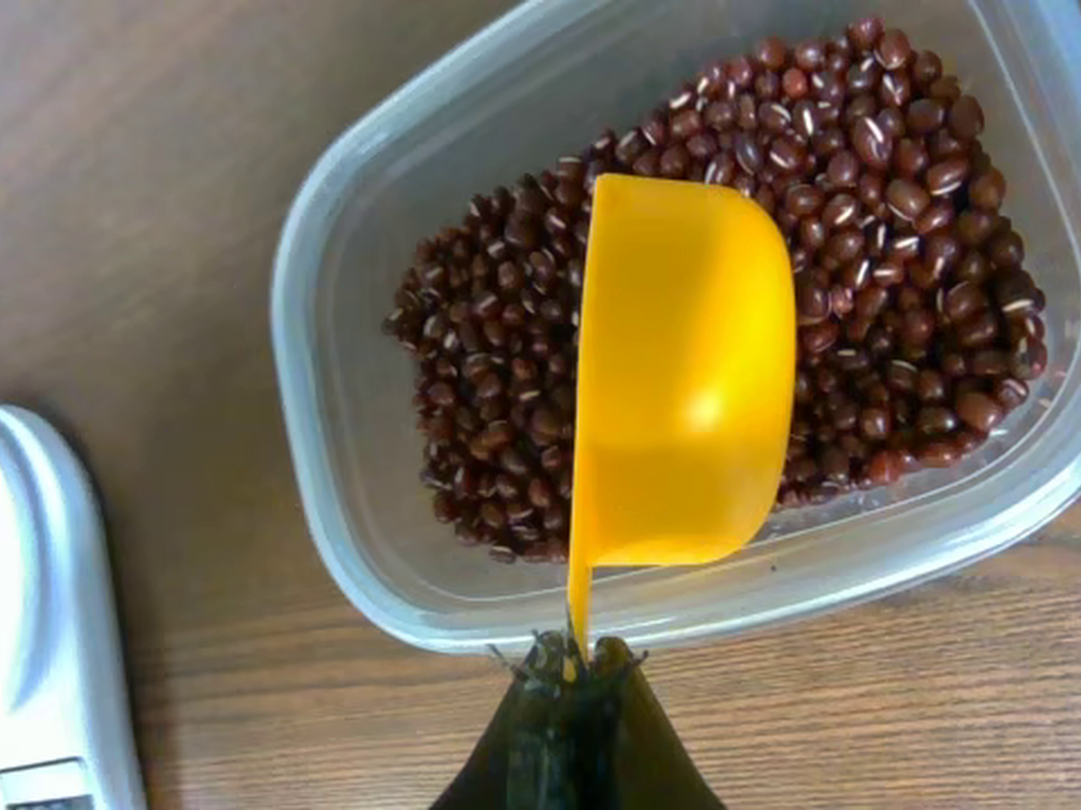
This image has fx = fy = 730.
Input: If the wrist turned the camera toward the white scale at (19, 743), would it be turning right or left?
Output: Left.
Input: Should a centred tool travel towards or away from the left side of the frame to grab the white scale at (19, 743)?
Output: Towards.
